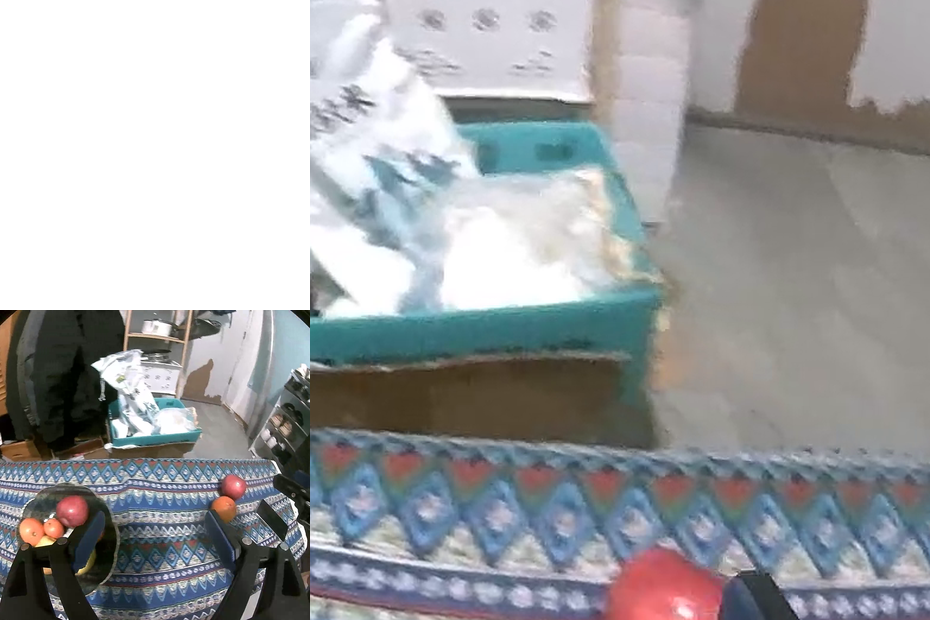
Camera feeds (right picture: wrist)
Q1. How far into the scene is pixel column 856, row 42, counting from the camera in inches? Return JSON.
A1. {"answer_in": 61.5}

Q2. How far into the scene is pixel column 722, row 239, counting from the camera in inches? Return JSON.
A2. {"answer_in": 50.8}

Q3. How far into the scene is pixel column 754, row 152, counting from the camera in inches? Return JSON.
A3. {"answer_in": 62.4}

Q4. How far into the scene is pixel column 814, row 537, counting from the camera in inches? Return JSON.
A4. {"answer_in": 14.7}

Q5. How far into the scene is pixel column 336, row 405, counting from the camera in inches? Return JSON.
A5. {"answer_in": 21.1}

